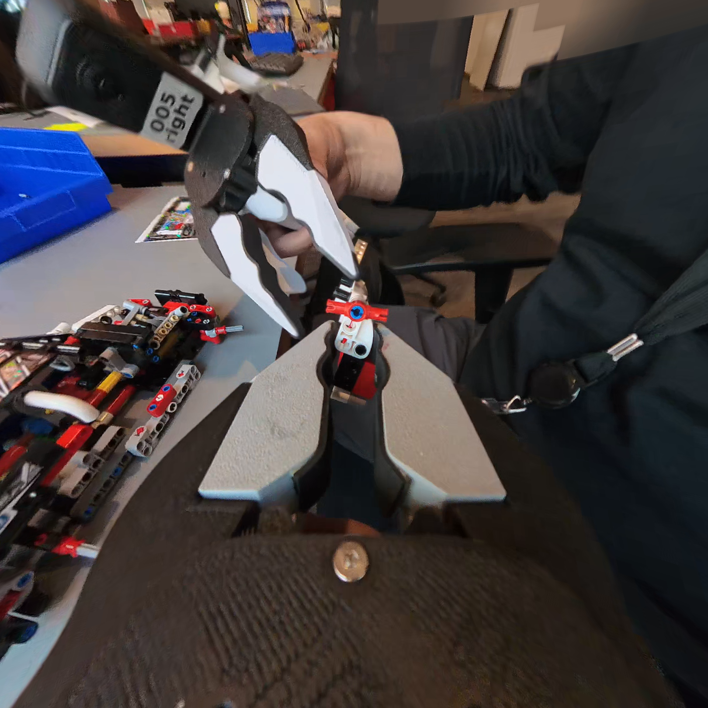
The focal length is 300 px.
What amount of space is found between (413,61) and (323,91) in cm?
41.9

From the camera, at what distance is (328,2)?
4900 mm

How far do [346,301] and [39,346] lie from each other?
0.637 feet

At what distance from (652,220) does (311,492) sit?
0.780 feet

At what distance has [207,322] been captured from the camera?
0.25 metres

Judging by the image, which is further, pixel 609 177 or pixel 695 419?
pixel 609 177

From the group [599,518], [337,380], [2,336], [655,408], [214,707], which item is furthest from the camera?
[2,336]

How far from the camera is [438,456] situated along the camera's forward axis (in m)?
0.07

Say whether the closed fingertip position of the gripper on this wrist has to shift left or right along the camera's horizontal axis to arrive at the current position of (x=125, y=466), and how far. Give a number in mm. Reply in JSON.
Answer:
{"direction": "left", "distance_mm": 151}

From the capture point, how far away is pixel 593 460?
18.2 centimetres

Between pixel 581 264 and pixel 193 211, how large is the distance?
281mm

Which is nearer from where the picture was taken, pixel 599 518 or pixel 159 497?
pixel 159 497

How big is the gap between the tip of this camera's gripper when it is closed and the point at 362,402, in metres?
0.04

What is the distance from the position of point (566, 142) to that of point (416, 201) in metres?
0.14

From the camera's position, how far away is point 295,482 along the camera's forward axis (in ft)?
0.22

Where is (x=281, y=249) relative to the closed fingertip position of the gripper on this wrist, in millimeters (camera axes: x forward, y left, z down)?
(81, 57, -67)

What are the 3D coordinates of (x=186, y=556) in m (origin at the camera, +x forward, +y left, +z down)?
(0.054, 0.030, 0.037)

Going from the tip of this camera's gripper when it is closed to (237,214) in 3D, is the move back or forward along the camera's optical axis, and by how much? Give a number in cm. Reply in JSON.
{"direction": "forward", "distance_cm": 4.0}

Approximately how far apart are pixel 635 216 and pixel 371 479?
1.203 feet

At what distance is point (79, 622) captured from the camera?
0.152ft

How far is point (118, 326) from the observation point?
21.4 cm

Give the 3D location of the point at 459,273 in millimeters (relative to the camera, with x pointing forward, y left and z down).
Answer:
(1516, -539, -409)

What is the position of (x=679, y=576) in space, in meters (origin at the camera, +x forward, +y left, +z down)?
(0.150, -0.164, 0.113)

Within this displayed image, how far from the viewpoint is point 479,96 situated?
4.17m

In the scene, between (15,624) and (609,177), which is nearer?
(15,624)

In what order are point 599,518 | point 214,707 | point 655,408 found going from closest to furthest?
point 214,707 < point 655,408 < point 599,518

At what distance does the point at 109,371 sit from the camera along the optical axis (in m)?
0.22
